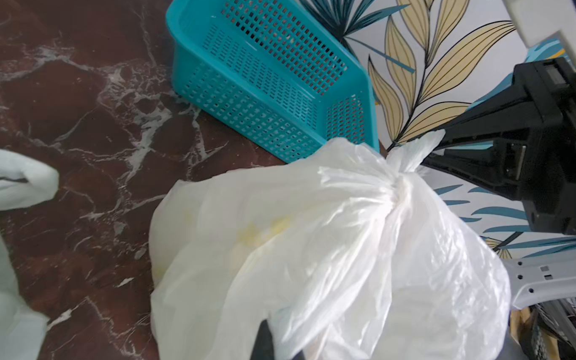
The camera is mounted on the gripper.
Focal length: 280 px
- Quick one: depth of the spot at (126, 250)?
A) 27.8 centimetres
B) 58.4 centimetres
- A
- Please tell me the depth of the spot at (96, 91) as seen from the camera.
A) 66.8 centimetres
B) 31.4 centimetres
C) 14.7 centimetres
D) 6.9 centimetres
- B
- Tell which is farther away: the spot at (92, 62) or the spot at (128, 353).
A) the spot at (128, 353)
B) the spot at (92, 62)
- B
- So which is further, the spot at (28, 290) or the spot at (171, 103)?
A) the spot at (171, 103)
B) the spot at (28, 290)
- A
- Tell me the distance from the viewpoint to the spot at (449, 259).
A) 13.9 centimetres
B) 40.0 centimetres
C) 23.5 centimetres
- A
